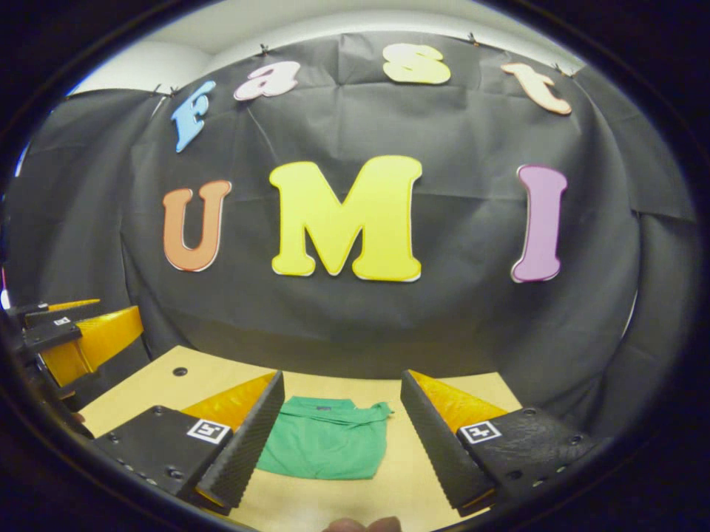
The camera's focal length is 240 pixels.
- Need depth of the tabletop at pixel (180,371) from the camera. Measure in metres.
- 0.523 metres.
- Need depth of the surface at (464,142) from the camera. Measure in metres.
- 0.448 metres.
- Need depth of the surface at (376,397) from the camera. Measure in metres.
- 0.537 metres.
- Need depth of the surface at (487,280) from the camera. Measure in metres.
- 0.471 metres.
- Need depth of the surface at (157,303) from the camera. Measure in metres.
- 0.633 metres.
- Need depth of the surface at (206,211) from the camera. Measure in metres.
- 0.572 metres.
